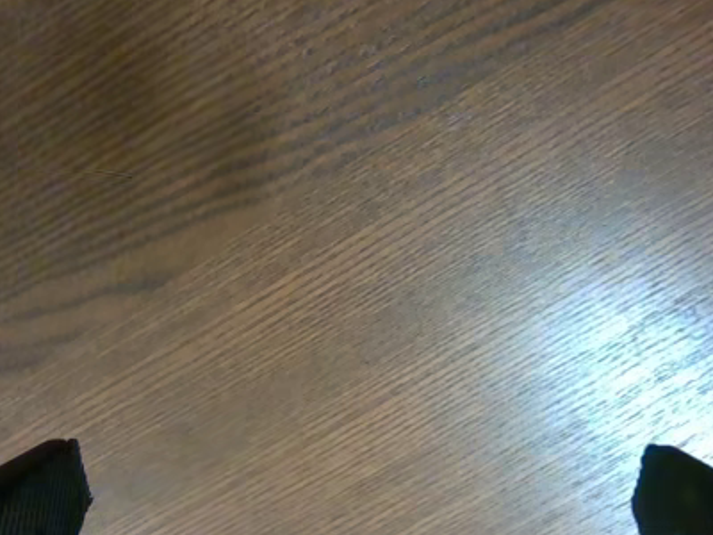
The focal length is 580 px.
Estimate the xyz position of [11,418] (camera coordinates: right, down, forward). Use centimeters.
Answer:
(-11.8, 5.2, 19.7)

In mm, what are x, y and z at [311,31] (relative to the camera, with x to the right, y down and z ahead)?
(-14, -72, 175)

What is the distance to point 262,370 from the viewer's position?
19.8 centimetres

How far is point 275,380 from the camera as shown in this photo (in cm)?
19.9

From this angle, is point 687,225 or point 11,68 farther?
point 687,225

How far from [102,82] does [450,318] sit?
0.439 feet

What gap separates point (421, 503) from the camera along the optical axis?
212 millimetres

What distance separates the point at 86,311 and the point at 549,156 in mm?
160

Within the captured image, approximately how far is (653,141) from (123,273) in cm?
17.8

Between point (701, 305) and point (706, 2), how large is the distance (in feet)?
0.326

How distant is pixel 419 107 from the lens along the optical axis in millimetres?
182

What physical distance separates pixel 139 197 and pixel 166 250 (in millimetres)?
19

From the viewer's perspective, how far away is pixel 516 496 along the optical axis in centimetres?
21.3

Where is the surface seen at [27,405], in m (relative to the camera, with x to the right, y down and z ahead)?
(-0.112, 0.047, 0.196)

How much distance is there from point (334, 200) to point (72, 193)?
8.3 cm

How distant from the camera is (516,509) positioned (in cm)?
21.4

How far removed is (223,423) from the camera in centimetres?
20.1

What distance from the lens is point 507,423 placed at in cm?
20.6

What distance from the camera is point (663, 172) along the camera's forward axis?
0.623 feet

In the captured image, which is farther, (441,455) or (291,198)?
(441,455)

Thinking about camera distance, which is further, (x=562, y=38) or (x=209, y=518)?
(x=209, y=518)
